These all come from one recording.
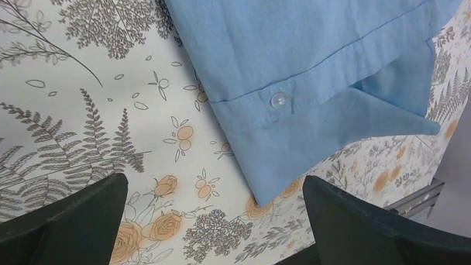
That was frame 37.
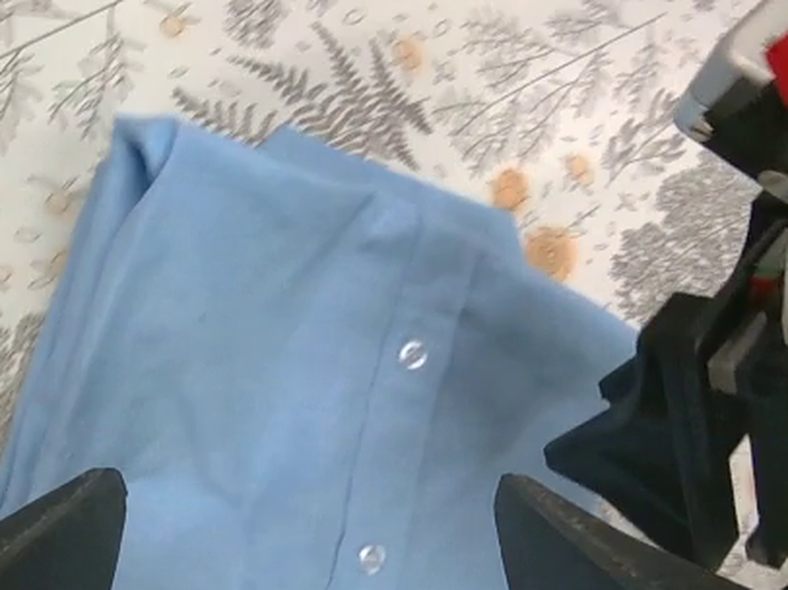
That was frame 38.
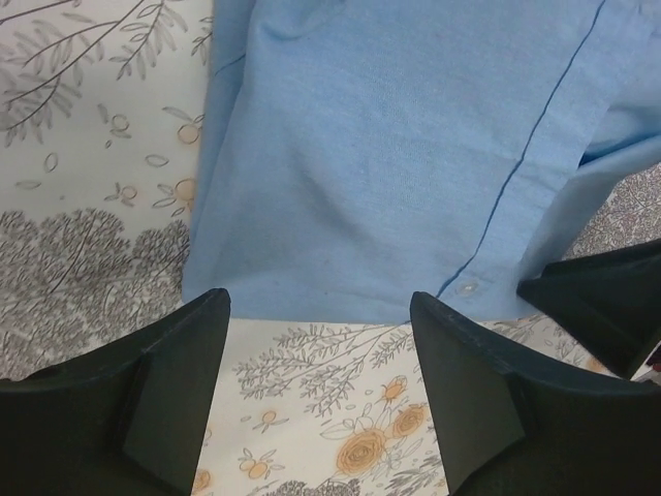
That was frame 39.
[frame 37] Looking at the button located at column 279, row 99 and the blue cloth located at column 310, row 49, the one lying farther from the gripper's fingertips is the blue cloth.
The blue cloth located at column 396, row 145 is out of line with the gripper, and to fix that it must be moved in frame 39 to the left.
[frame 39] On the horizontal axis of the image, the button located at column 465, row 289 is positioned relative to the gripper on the right.
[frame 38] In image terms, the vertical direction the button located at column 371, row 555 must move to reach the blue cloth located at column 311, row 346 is up.
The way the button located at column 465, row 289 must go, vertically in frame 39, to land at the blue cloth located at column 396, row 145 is up.
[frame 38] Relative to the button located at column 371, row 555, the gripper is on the left.
